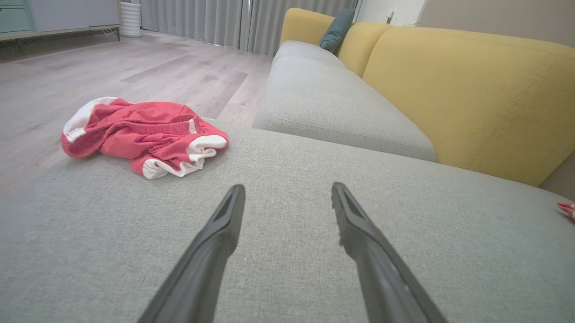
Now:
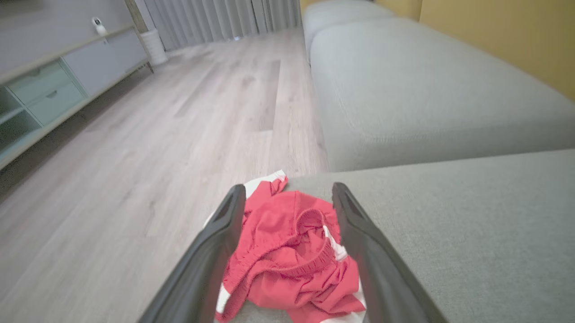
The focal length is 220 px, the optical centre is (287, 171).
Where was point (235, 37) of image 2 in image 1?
[216, 43]
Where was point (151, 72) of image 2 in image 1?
[116, 40]
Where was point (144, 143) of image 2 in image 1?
[78, 91]
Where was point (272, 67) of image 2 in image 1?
[238, 76]
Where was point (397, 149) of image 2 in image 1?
[294, 132]
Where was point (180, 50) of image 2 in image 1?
[156, 33]
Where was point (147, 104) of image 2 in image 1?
[98, 61]
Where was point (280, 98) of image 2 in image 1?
[234, 99]
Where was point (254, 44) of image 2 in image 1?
[230, 54]
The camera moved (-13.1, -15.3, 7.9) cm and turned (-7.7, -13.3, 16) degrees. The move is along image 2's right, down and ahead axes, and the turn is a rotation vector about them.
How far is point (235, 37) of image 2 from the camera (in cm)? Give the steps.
In image 1: (216, 43)
Lens distortion: small
With the camera's turn undone = (216, 43) rotated by (7.7, 13.3, -16) degrees = (229, 29)
Parallax in y = 29 - 37 = -8 px, too small to triangulate
Estimated depth ≈ 326.5 cm
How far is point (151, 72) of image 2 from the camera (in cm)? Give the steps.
In image 1: (116, 40)
Lens distortion: too large to triangulate
Estimated depth ≈ 260.2 cm
